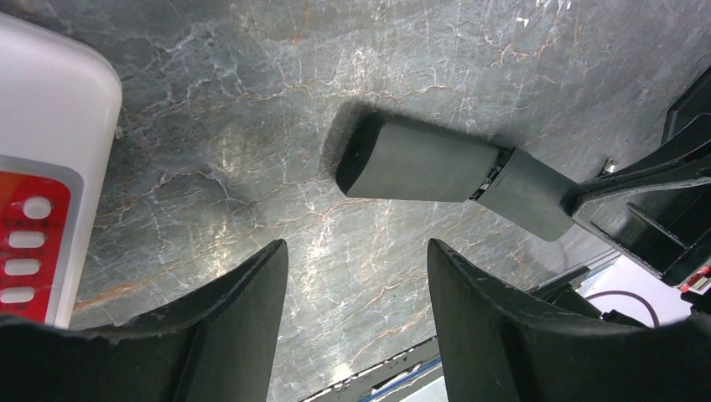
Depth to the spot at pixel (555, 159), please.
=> around 282 millimeters
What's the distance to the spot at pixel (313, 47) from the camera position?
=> around 121 millimeters
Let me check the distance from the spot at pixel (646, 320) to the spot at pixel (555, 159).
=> around 664 millimeters
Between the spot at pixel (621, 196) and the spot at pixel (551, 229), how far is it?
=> around 41 millimeters
